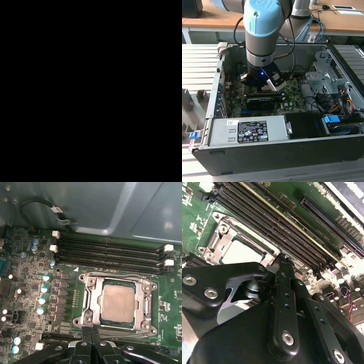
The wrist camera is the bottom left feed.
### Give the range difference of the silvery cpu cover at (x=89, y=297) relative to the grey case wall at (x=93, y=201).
0.029 metres

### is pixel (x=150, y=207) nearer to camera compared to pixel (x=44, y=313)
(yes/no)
yes

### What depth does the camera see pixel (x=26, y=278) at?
0.195 metres

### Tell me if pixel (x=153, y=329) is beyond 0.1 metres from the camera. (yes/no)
yes

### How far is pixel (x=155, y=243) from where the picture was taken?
0.223 metres

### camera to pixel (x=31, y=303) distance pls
0.188 metres

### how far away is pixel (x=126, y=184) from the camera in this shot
0.138 metres

